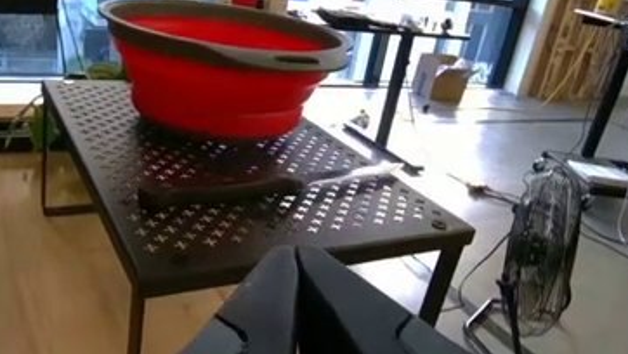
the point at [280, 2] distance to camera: 239.1 centimetres
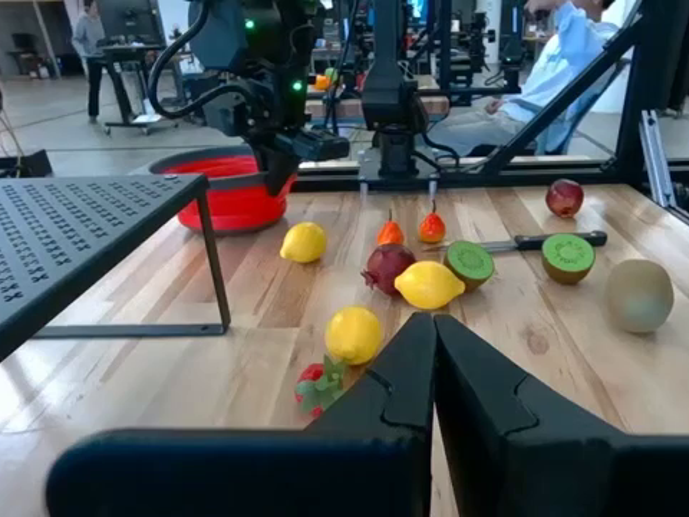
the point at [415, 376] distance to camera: 7.3 centimetres
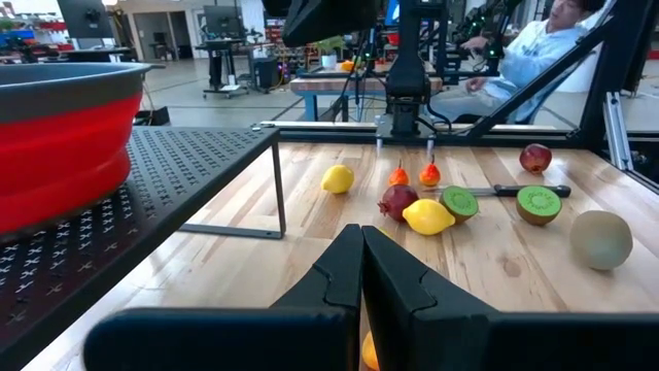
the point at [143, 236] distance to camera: 18.9 centimetres
